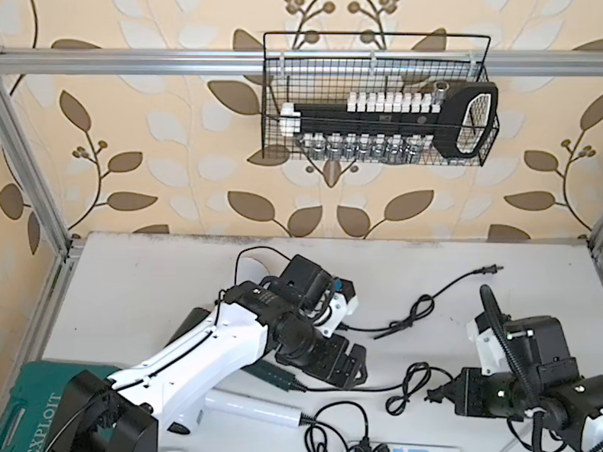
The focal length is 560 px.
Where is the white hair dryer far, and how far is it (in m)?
(423, 306), 1.112 m
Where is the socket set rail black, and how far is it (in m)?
(458, 117), 0.852 m
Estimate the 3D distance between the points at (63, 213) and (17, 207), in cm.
11.0
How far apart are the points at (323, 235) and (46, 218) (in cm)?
60.4
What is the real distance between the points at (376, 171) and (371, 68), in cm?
24.2
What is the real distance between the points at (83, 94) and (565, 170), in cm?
93.2
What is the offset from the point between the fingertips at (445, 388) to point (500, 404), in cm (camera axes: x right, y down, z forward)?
3.4, -0.1, -13.6
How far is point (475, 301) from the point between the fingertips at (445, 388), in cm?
32.1
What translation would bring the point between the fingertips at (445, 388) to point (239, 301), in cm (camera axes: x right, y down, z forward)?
-29.2, -13.3, -22.1
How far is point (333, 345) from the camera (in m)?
0.780
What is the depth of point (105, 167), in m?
1.129
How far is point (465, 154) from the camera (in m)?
0.903
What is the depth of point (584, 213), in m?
1.205
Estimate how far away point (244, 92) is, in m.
0.992
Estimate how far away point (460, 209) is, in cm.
120.1
